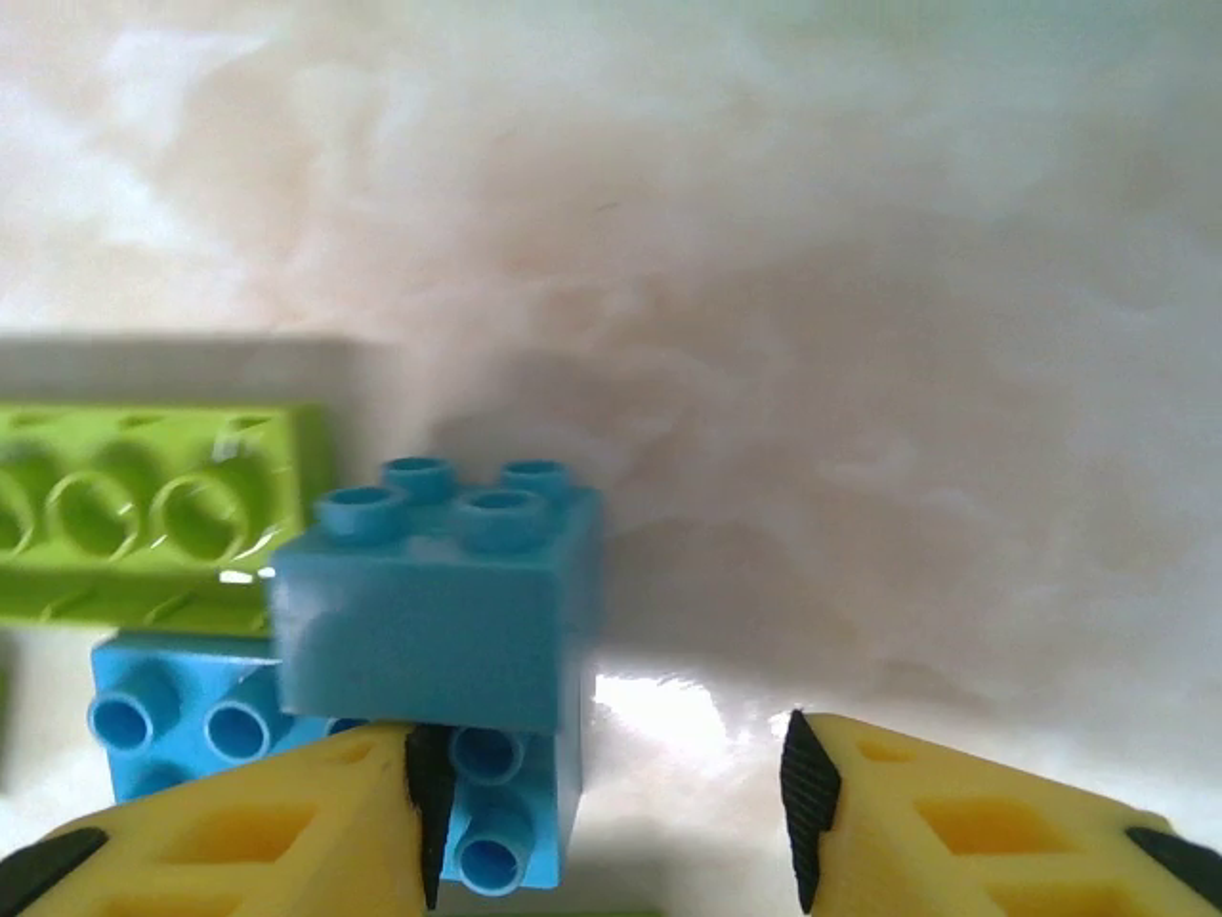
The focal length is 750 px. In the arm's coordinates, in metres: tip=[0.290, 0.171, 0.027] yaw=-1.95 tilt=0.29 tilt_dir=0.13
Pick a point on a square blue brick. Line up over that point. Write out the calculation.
Square blue brick: at (449, 593)
Where the gripper would land: (633, 678)
Error right in the picture ≈ -0.016 m
Error up in the picture ≈ 0.025 m
Picture right, in the arm's axes = (cos(yaw), sin(yaw)) = (cos(-1.95), sin(-1.95)) = (-0.370, -0.929)
Picture up, in the arm's axes = (-sin(yaw), cos(yaw)) = (0.929, -0.370)
Move = error right × picture right + error up × picture up = -0.016 × (-0.370, -0.929) + 0.025 × (0.929, -0.370) = (0.029, 0.006) m
New position = tip + move = (0.290, 0.171) + (0.029, 0.006) = (0.319, 0.177) m
Distance to move = √(0.029² + 0.006²) = 0.030 m
Lined up to begin with (within 0.02 m)? 0.030 ≥ 0.02, so no
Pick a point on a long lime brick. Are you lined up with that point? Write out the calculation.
Long lime brick: at (144, 516)
Where the gripper would land: (633, 678)
Error right in the picture ≈ -0.067 m
Error up in the picture ≈ 0.026 m
Picture right, in the arm's axes = (cos(yaw), sin(yaw)) = (cos(-1.95), sin(-1.95)) = (-0.370, -0.929)
Picture up, in the arm's axes = (-sin(yaw), cos(yaw)) = (0.929, -0.370)
Move = error right × picture right + error up × picture up = -0.067 × (-0.370, -0.929) + 0.026 × (0.929, -0.370) = (0.049, 0.053) m
New position = tip + move = (0.290, 0.171) + (0.049, 0.053) = (0.339, 0.224) m
Distance to move = √(0.049² + 0.053²) = 0.072 m
Lined up (within 0.02 m)? 0.072 ≥ 0.02, so no
